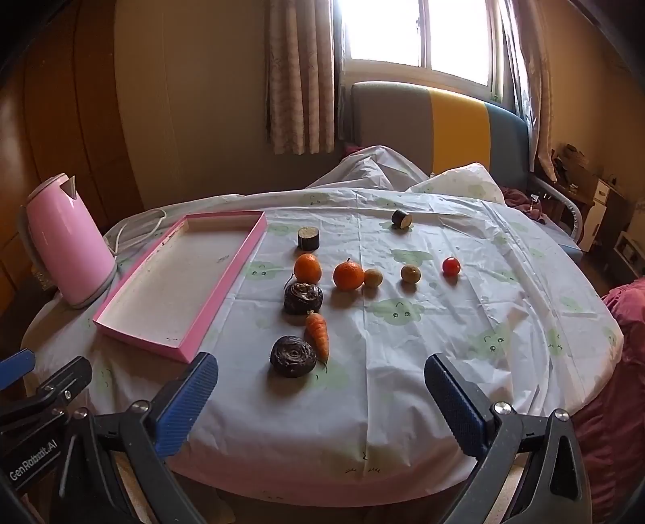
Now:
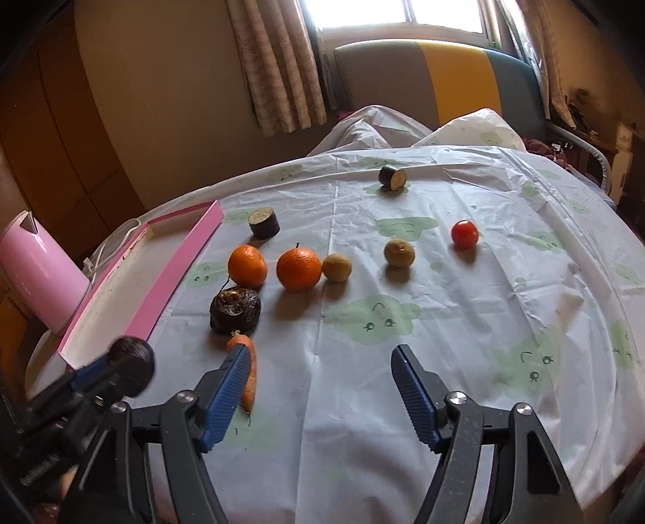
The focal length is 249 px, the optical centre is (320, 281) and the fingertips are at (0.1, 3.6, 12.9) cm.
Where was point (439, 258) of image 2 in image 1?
[434, 280]
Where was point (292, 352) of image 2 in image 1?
[349, 327]
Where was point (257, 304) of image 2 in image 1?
[322, 295]
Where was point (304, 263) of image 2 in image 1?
[356, 272]
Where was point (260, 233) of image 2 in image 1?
[305, 245]
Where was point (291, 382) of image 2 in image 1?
[352, 345]
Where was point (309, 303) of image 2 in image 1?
[354, 299]
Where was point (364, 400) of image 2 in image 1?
[399, 354]
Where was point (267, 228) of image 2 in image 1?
[312, 243]
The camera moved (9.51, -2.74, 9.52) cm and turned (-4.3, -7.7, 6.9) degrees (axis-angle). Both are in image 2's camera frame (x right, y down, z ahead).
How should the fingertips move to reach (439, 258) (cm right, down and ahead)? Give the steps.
Match in image 1: (434, 280)
Lens distortion: too large to triangulate
Estimated depth ≈ 21.1 cm
Right of the camera ≈ 11.1 cm
Down from the camera ≈ -2.1 cm
From the fingertips = (right, down, depth) - fingertips = (11.1, -2.1, 21.1) - (0.1, 3.6, 12.9) = (11.0, -5.7, 8.2) cm
Between the fingers? no
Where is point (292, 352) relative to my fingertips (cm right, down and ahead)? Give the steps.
Match in image 1: (349, 327)
Lens distortion: small
Corrected for the turn = (349, 327) rotated by (4.3, 7.7, -6.9) degrees = (387, 303)
Shift in x = 387 - 292 = 95 px
Pixels from centre = 387 - 320 = 67 px
Depth = (focal length · move right - pixels from centre · move ahead) / shift = (249 · 9.51 - 67 · 9.52) / 95 = (2367.99 - 637.84) / 95 = 1730.15 / 95 = 18.2 cm
Right of the camera ≈ -2.1 cm
Down from the camera ≈ 5.4 cm
From the fingertips = (right, down, depth) - fingertips = (-2.1, 5.4, 18.2) - (0.1, 3.6, 12.9) = (-2.2, 1.8, 5.3) cm
Between the fingers? no
